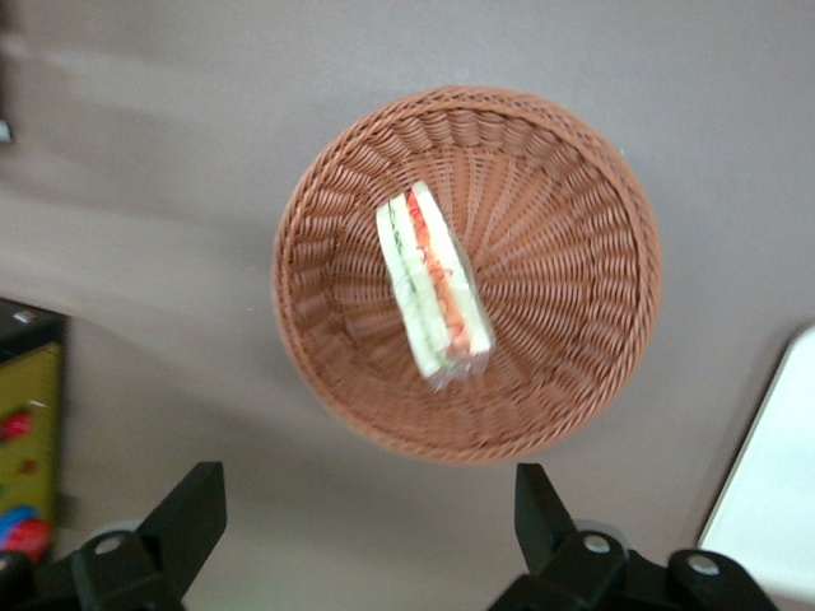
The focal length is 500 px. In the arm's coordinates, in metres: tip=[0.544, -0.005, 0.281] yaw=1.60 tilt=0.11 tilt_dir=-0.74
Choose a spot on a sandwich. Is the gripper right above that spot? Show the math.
Sandwich: pixel (433, 299)
Where the gripper would land: (410, 329)
Error right in the image ≈ 0.015 m
Error up in the image ≈ 0.019 m
Image right, in the arm's axes = (cos(yaw), sin(yaw)) = (cos(1.60), sin(1.60)) = (-0.029, 1.000)
Image up, in the arm's axes = (-sin(yaw), cos(yaw)) = (-1.000, -0.029)
Move = error right × image right + error up × image up = 0.015 × (-0.029, 1.000) + 0.019 × (-1.000, -0.029) = (-0.019, 0.014) m
Target = tip + move = (0.544, -0.005) + (-0.019, 0.014) = (0.525, 0.009) m
Length of the move = √((-0.019)² + 0.014²) = 0.024 m
Lined up (within 0.02 m)? 0.024 ≥ 0.02, so no
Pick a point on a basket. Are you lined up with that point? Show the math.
Basket: pixel (586, 191)
Where the gripper would land: (410, 329)
Error right in the image ≈ 0.128 m
Error up in the image ≈ 0.087 m
Image right, in the arm's axes = (cos(yaw), sin(yaw)) = (cos(1.60), sin(1.60)) = (-0.029, 1.000)
Image up, in the arm's axes = (-sin(yaw), cos(yaw)) = (-1.000, -0.029)
Move = error right × image right + error up × image up = 0.128 × (-0.029, 1.000) + 0.087 × (-1.000, -0.029) = (-0.091, 0.125) m
Target = tip + move = (0.544, -0.005) + (-0.091, 0.125) = (0.453, 0.120) m
Length of the move = √((-0.091)² + 0.125²) = 0.155 m
Lined up (within 0.02 m)? 0.155 ≥ 0.02, so no
